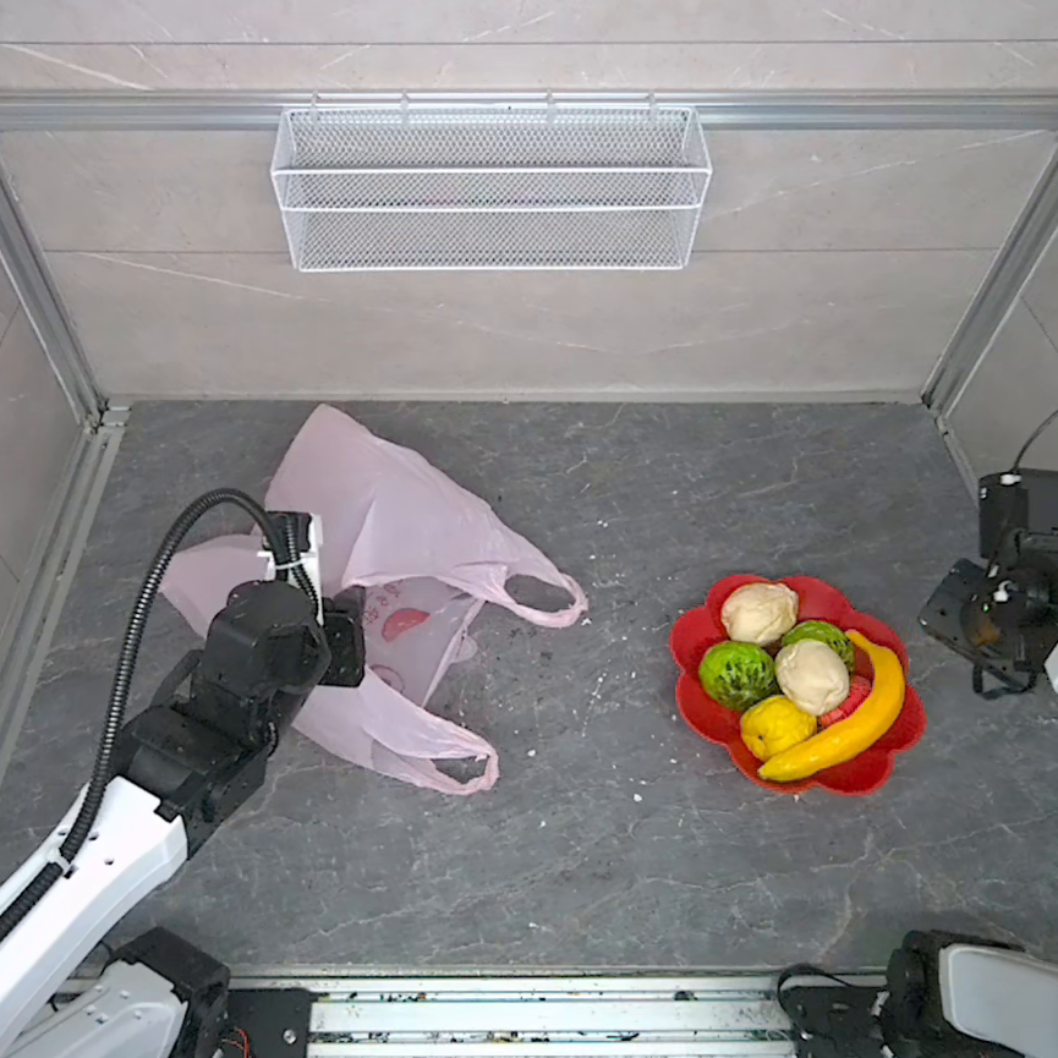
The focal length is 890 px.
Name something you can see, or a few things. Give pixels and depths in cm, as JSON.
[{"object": "white wire mesh basket", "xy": [360, 202], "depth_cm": 95.5}]
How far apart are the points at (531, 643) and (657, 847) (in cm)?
24.4
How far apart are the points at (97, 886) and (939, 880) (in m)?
0.748
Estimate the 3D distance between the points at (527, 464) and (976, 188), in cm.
61.3
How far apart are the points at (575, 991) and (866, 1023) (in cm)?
24.4
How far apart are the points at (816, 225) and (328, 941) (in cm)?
93.7
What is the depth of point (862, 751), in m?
0.851
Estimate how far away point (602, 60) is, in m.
0.910
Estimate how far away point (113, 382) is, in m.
1.237
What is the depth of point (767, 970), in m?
0.786
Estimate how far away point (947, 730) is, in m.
0.933
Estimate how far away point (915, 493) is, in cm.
113.7
